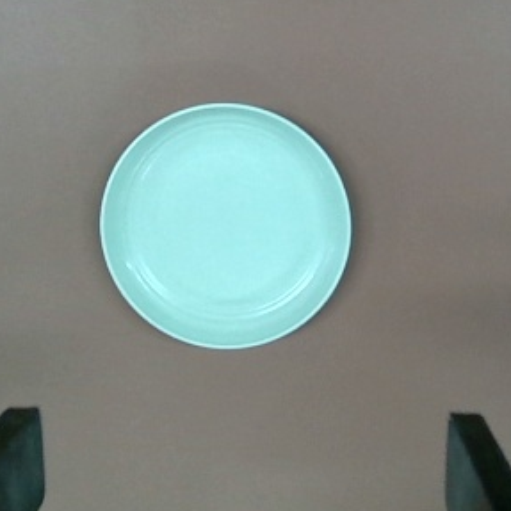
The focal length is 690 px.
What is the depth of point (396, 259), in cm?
57.5
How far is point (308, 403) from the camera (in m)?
0.594
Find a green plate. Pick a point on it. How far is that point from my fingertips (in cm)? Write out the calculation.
Where the fingertips would meet: at (251, 428), depth ≈ 16.4 cm
Green plate: at (225, 225), depth ≈ 56.7 cm
Ahead = object depth - fingertip depth = 56.7 - 16.4 = 40.3 cm
Right of the fingertips ≈ -4.8 cm
Down from the fingertips ≈ -2.0 cm
Distance = √(ahead² + right² + down²) = √(40.3² + (-4.8)² + (-2.0)²) = 40.6 cm
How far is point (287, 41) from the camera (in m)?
0.549
